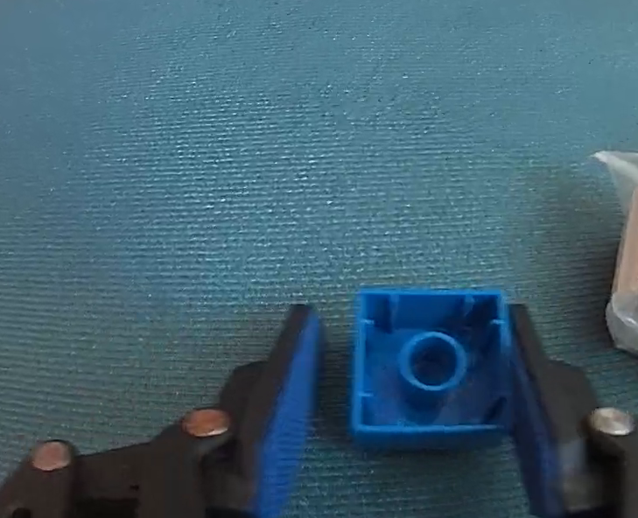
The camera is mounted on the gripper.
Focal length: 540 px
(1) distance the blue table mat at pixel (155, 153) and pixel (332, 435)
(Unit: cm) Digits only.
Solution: 10.8
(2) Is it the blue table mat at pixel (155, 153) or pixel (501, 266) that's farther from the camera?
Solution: blue table mat at pixel (155, 153)
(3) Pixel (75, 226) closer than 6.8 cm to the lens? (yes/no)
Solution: No.
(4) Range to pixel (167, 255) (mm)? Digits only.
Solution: 150
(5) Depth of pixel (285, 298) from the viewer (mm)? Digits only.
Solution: 140
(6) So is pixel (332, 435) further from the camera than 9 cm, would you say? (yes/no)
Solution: Yes.
